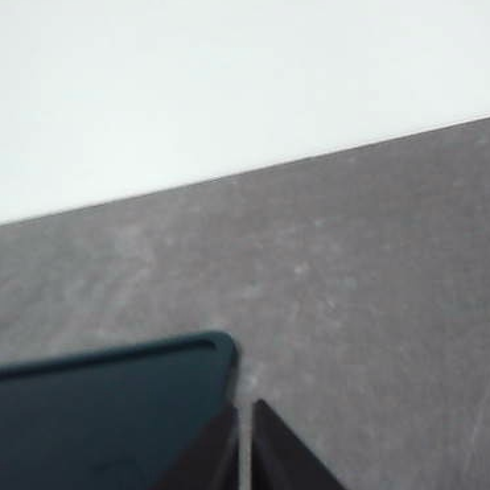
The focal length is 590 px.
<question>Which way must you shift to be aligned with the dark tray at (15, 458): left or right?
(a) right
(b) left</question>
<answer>(b)</answer>
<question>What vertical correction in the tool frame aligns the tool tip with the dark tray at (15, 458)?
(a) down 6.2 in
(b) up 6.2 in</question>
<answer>(a)</answer>
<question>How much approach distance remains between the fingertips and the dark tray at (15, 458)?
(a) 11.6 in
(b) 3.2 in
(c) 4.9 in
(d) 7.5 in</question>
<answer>(d)</answer>
